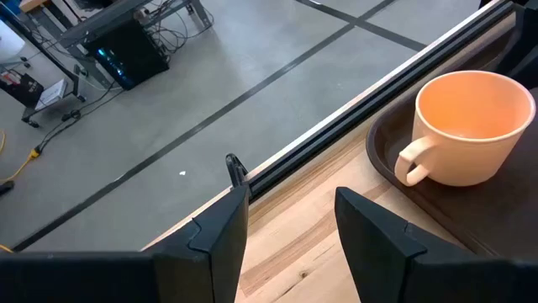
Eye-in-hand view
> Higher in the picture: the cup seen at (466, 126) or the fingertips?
The cup seen at (466, 126).
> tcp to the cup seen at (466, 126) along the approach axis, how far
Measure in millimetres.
196 millimetres.
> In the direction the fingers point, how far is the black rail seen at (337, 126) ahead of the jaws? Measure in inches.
10.6 inches.
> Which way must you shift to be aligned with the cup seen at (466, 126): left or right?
Right.
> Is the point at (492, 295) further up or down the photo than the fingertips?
Down.
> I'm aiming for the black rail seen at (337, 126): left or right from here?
Right.
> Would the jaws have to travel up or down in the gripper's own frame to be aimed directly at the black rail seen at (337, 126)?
Down.
